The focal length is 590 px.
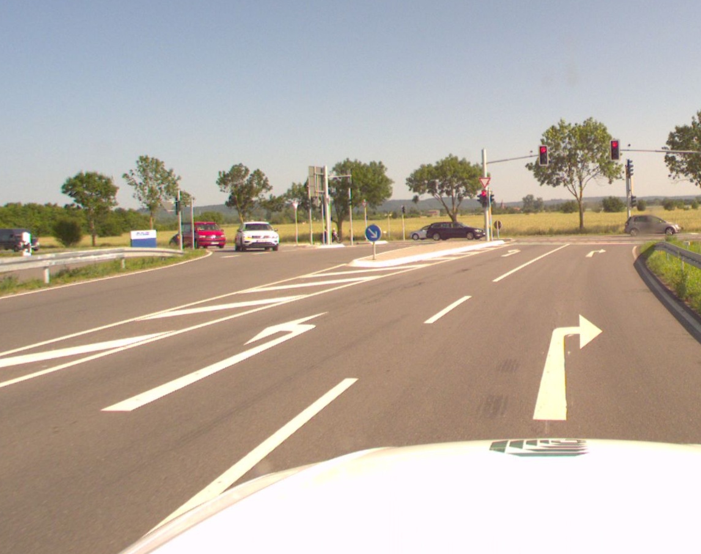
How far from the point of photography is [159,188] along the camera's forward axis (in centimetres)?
8933

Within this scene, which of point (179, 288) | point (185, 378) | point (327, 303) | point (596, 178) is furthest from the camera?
point (596, 178)

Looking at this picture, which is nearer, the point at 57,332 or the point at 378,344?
the point at 378,344

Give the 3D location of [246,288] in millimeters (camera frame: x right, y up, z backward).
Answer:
(-2150, -231, -14982)

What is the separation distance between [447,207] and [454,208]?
2.69 feet

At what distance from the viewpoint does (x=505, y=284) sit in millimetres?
13391

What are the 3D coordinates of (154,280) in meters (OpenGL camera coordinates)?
(-4.90, -0.01, -18.38)

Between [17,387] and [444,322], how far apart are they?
4.74 metres

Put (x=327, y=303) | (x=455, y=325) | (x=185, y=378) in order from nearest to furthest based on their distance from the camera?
1. (x=185, y=378)
2. (x=455, y=325)
3. (x=327, y=303)

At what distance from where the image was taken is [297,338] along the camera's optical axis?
27.3 ft

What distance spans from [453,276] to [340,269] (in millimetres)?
5016

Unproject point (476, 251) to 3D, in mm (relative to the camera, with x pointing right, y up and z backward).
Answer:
(6094, 1177, -28506)

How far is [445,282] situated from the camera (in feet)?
48.2

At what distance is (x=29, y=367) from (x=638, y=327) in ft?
23.1

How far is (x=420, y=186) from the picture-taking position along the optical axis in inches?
2557

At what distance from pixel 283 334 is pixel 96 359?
199 cm

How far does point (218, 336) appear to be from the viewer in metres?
8.84

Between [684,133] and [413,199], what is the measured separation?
30.6 m

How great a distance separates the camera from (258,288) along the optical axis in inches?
593

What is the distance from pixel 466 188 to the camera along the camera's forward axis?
63.5m

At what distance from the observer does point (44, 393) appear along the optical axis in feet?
21.2

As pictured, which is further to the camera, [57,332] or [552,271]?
[552,271]

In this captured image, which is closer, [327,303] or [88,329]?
[88,329]
